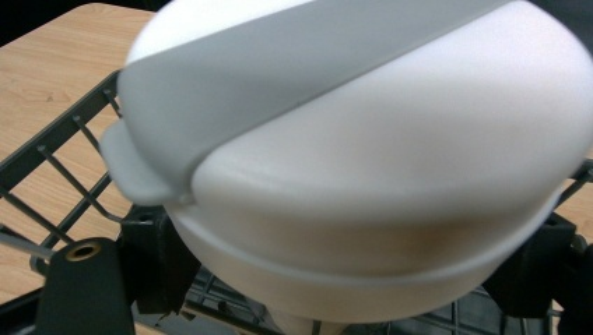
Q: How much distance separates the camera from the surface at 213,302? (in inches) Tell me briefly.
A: In camera coordinates, the surface at 213,302 has a depth of 6.5 inches.
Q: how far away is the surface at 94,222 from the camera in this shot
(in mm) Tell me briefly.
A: Along the camera's viewing axis, the surface at 94,222 is 215 millimetres out.
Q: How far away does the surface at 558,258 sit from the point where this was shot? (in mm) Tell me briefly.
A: The surface at 558,258 has a depth from the camera of 66 millimetres.
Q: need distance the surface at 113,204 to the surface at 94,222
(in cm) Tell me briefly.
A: distance from the surface at 113,204 to the surface at 94,222 is roughly 1.8 centimetres
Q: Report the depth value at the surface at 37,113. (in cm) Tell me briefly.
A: The distance from the camera to the surface at 37,113 is 29.3 centimetres.
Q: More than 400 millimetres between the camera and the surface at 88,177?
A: Nope.
